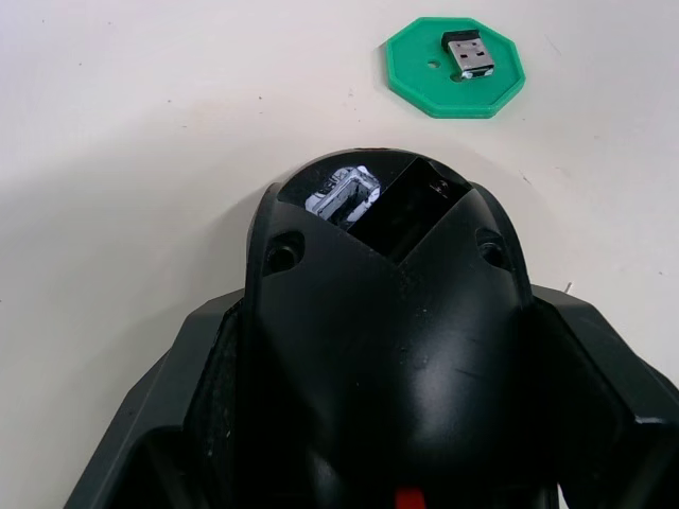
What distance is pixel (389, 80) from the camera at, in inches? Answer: 5.8 in
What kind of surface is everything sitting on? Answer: A plain, off-white surface with small specks and marks.
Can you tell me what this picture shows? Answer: A black device with an open slot on its curved end sits in front of a small USB receiver resting on a green octagonal piece, all on a pale surface.
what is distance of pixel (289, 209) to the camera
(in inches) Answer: 3.4 in
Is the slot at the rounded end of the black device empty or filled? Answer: It looks empty.
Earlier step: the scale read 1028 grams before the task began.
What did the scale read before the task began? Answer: 1028 grams
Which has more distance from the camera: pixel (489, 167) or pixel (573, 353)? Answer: Pixel (489, 167)
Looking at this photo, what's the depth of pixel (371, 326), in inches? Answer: 3.0 in
